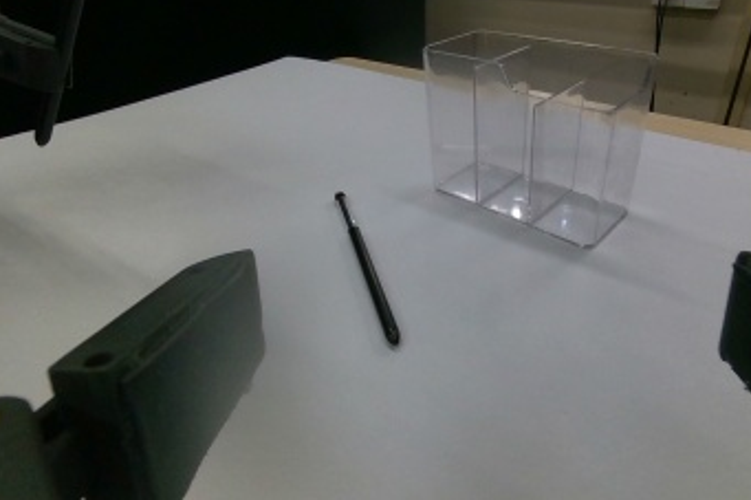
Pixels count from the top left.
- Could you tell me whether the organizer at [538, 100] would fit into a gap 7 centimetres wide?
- No.
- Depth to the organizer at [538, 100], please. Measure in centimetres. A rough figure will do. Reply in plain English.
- The camera sees the organizer at [538, 100] at a depth of 26 centimetres.
